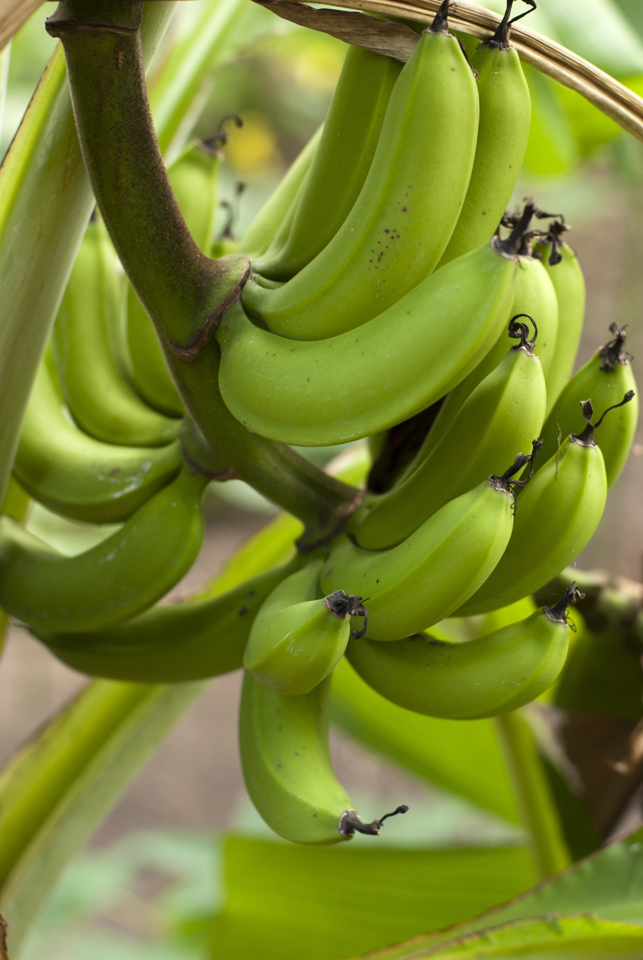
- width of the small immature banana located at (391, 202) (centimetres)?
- 3.8 centimetres
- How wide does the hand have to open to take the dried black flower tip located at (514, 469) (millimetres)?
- 9 millimetres
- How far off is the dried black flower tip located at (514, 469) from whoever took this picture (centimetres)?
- 42.0 centimetres
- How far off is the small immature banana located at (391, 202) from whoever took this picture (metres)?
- 0.402 metres
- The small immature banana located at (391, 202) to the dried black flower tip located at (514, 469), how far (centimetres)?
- 11.6 centimetres
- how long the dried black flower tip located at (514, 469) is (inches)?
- 1.0 inches
